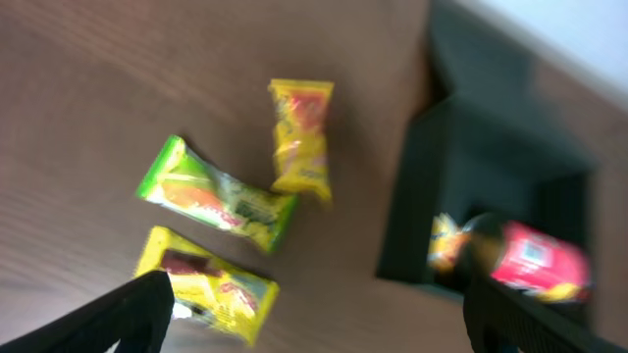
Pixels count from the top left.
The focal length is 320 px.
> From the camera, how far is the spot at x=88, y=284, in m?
0.24 m.
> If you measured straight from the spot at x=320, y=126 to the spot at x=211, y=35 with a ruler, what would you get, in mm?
Estimated: 146 mm.
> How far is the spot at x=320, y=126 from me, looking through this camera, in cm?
Its depth is about 30 cm.
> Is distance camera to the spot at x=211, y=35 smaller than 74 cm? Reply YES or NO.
YES
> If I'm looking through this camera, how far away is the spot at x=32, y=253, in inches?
9 in.
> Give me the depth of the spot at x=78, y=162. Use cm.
Roughly 26 cm.
